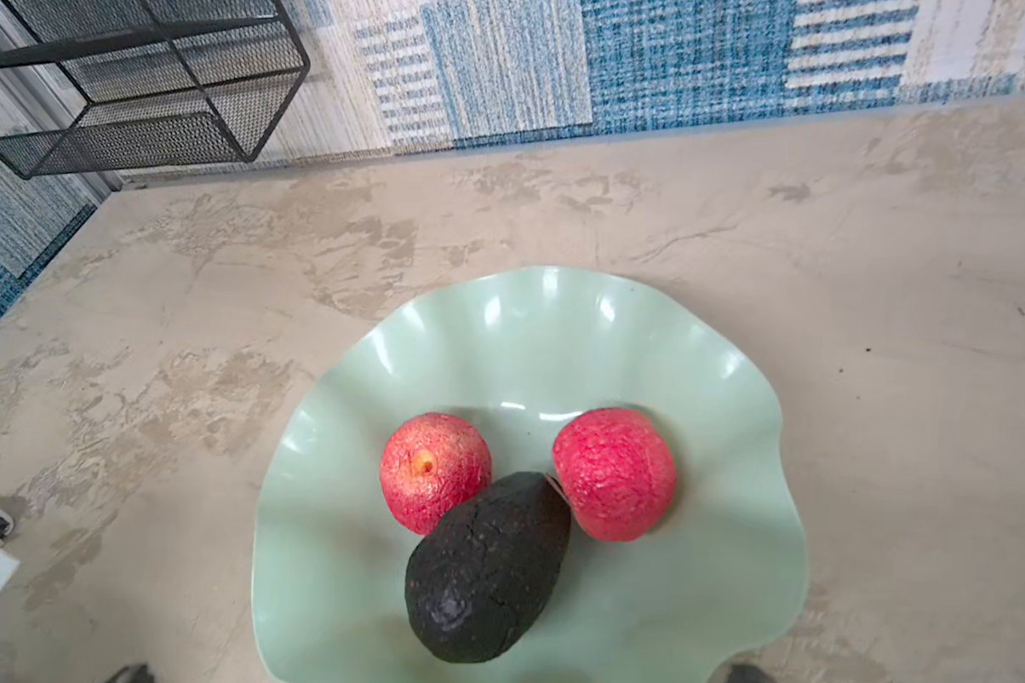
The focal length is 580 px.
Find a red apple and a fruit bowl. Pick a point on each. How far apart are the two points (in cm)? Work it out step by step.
Red apple: pixel (434, 461), depth ≈ 27.1 cm
Fruit bowl: pixel (513, 351), depth ≈ 31.5 cm
Offset in the image plane ≈ 6.6 cm
Depth offset = 31.5 - 27.1 = 4.4 cm
Distance = sqrt(offset in the image plane^2 + depth offset^2) = sqrt(6.6^2 + 4.4^2) = 7.9 cm
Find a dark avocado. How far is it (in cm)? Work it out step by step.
Position in the image: (479, 578)
Edge pixels: (421, 640), (560, 494)
Apparent span = sqrt((560 - 421)^2 + (640 - 494)^2) = 202 px
Physical span ≈ 8.3 cm
Distance from the camera = focal length * physical span / apparent span = 580 * 8.3 / 202 = 23.8 cm
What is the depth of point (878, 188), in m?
0.34
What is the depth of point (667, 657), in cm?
20.2
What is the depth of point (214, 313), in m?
0.49
